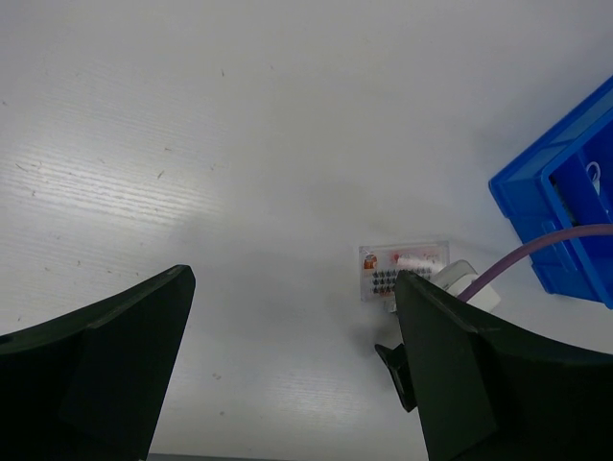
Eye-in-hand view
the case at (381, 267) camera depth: 440 mm
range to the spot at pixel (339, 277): 425 mm
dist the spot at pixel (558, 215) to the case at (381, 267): 206 mm
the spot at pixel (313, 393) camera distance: 418 mm
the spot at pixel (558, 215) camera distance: 418 mm
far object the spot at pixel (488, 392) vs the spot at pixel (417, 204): the spot at pixel (417, 204)
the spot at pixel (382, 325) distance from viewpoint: 442 mm
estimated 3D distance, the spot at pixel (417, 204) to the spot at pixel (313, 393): 251 mm
